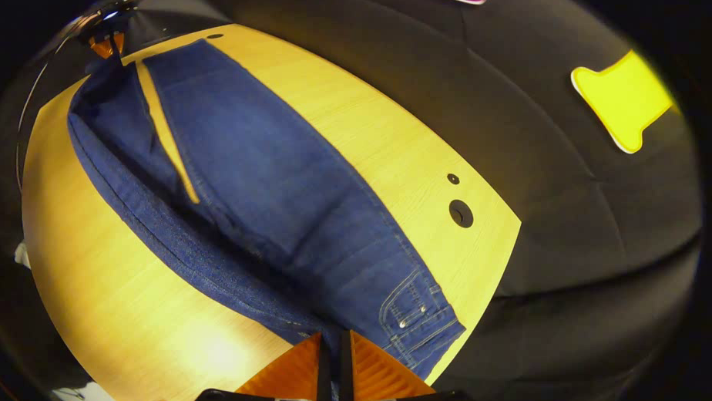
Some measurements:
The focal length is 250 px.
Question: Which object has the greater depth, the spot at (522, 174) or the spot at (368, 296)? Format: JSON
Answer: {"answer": "spot at (522, 174)"}

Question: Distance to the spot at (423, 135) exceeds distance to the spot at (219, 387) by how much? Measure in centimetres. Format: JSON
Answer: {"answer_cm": 31.6}

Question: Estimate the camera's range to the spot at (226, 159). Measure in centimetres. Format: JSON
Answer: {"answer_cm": 28.7}

